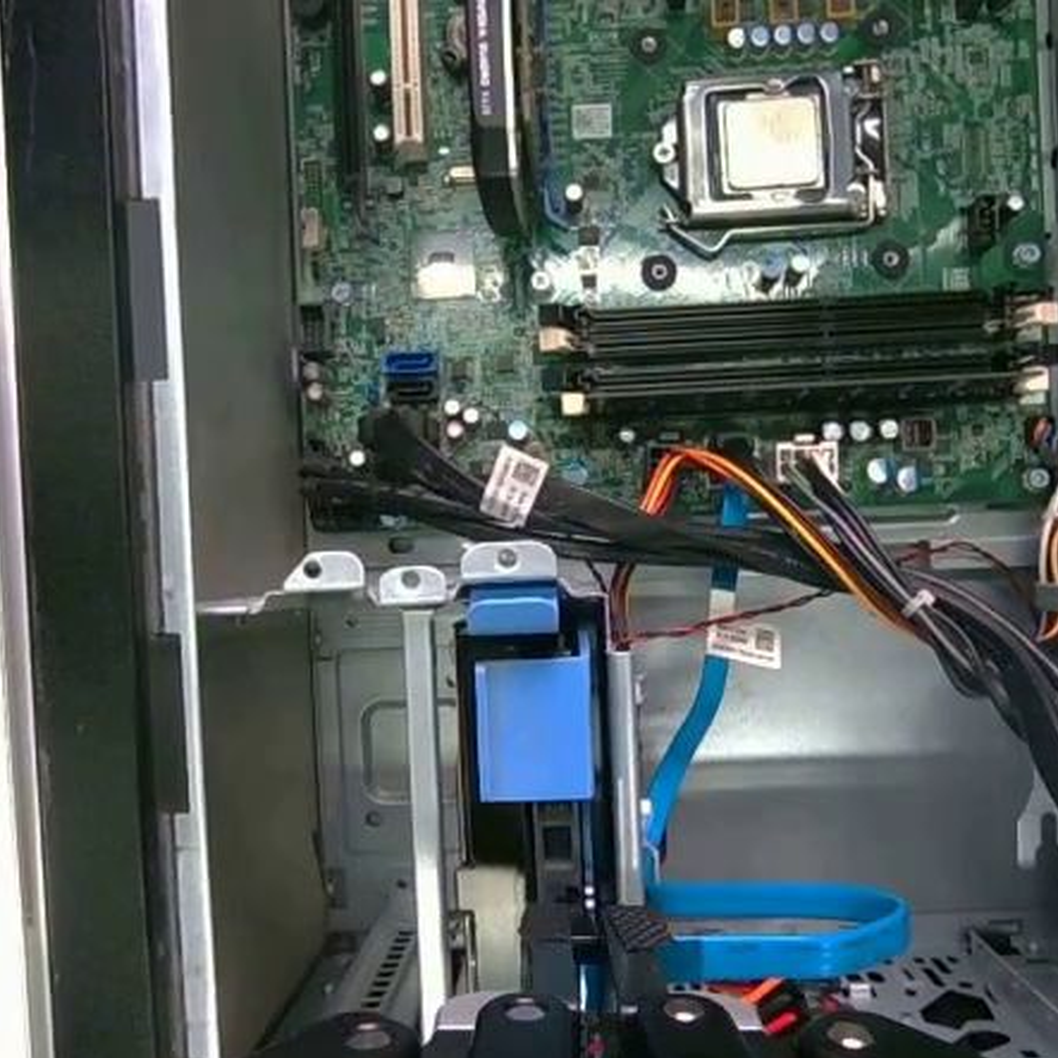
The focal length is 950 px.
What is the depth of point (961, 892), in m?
0.327
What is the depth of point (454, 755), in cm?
18.1
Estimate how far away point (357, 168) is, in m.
0.309
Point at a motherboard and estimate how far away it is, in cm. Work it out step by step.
Pixel: (605, 232)
Edges: (302, 254), (1047, 254)
Span in pixels = 1047 - 302 = 745 px
Real span ≈ 24.4 cm
Distance = focal length * real span / span in pixels = 950 * 24.4 / 745 = 31.1 cm
